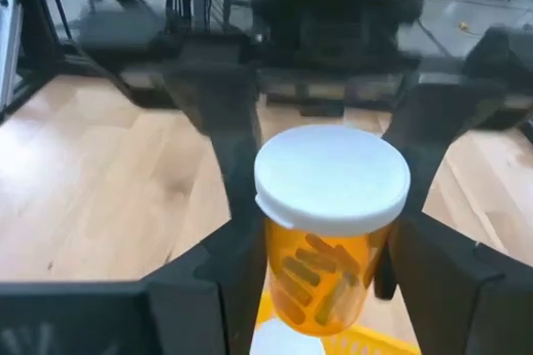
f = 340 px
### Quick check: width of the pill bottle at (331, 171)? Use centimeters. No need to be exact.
About 4 cm

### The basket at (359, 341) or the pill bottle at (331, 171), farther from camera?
The basket

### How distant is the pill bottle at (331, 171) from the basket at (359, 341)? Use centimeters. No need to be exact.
About 16 cm

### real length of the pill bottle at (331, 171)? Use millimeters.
About 69 mm

